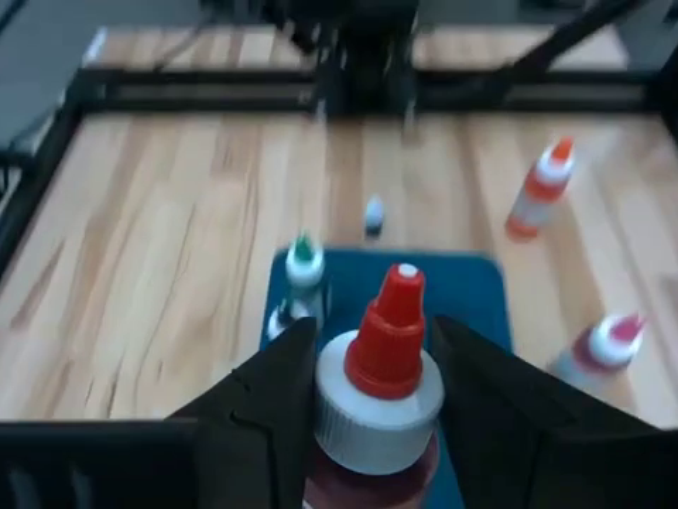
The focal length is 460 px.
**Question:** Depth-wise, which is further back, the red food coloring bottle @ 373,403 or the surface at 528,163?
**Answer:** surface at 528,163

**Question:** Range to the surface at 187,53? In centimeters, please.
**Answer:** 63.7

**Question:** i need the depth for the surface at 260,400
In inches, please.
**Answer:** 2.6

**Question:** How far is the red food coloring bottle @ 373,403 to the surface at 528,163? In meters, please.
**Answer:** 0.507

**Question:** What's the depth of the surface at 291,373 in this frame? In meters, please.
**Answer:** 0.075

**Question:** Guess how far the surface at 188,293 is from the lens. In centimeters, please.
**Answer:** 43.5

